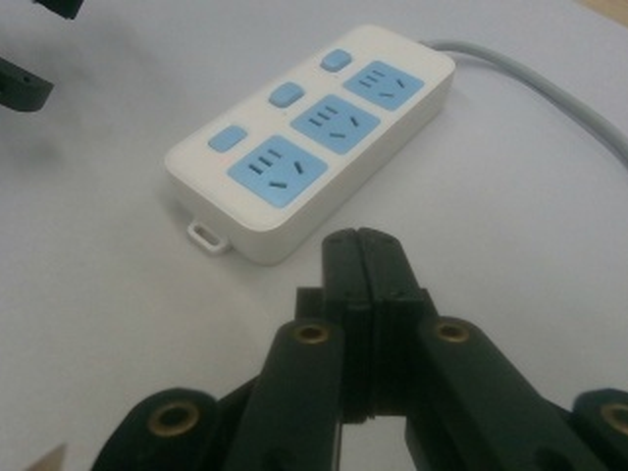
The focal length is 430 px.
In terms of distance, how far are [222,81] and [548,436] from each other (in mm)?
268

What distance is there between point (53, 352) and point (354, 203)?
0.15 meters

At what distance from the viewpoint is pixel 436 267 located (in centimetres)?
19.9

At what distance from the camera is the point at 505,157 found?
0.24 meters

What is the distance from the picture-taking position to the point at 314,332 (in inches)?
2.97

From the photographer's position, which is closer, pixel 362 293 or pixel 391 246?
pixel 362 293

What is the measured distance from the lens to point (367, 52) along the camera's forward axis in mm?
250

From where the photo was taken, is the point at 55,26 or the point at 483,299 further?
the point at 55,26

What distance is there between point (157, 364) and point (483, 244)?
157 mm

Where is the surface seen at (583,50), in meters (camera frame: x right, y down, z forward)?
(0.194, -0.133, 0.302)

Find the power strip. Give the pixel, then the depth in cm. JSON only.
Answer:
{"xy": [311, 138], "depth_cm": 20.5}

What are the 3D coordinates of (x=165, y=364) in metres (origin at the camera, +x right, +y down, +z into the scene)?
(-0.059, 0.051, 0.170)

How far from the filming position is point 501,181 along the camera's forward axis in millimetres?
230

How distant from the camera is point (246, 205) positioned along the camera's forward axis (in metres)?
0.18

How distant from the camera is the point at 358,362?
0.08 meters

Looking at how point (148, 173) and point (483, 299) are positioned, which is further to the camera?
point (148, 173)

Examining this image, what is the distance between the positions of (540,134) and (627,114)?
0.210ft

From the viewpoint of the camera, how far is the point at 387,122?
0.21 m
